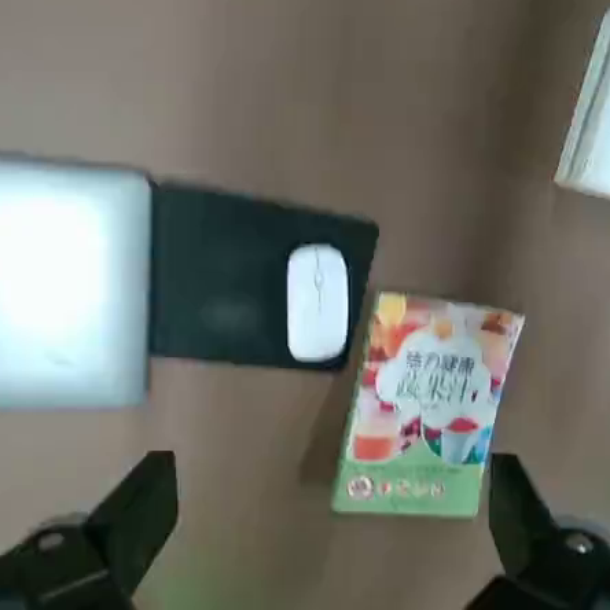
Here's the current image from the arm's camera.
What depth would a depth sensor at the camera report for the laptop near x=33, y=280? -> ~0.42 m
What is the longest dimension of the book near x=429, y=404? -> ~0.24 m
